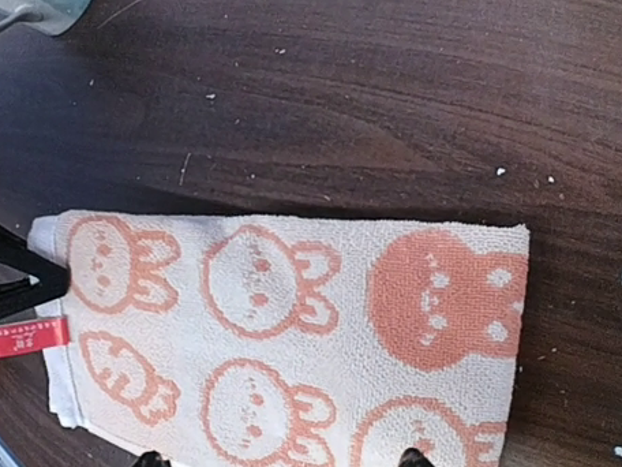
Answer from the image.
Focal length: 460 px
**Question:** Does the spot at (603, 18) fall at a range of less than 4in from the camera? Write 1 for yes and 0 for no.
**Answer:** 0

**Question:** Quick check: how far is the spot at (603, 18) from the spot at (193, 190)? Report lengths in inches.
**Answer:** 8.9

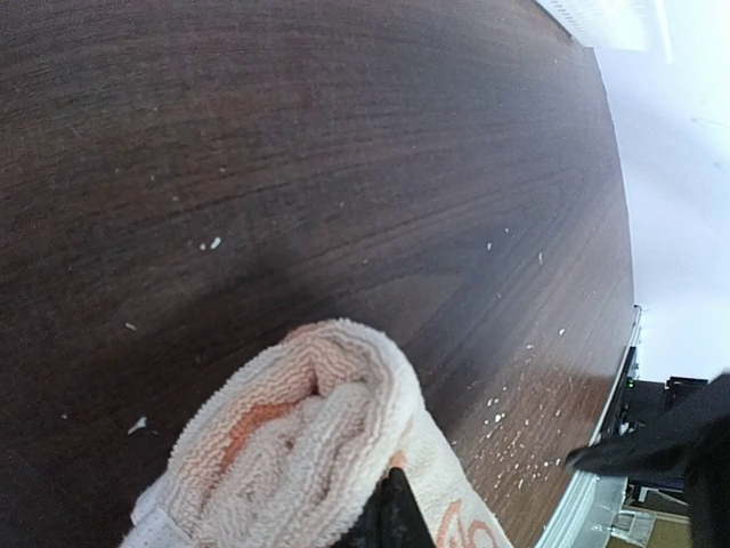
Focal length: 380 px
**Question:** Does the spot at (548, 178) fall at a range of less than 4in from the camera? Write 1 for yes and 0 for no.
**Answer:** 0

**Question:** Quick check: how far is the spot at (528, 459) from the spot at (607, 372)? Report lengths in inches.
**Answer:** 9.5

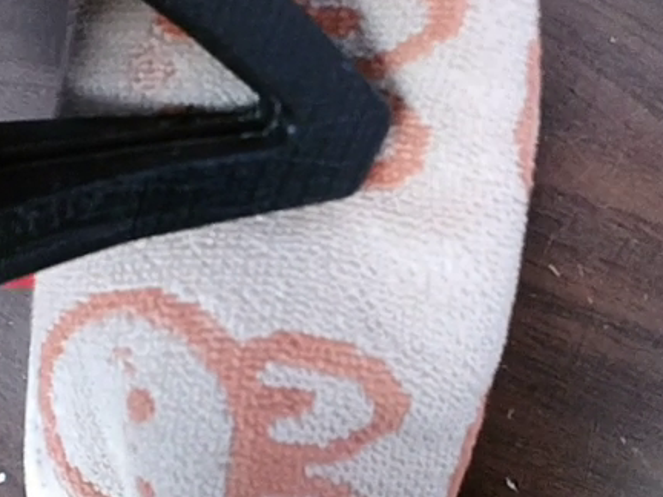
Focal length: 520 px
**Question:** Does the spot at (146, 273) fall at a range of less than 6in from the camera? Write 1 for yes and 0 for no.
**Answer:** 1

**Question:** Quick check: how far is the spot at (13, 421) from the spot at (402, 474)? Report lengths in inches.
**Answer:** 4.4

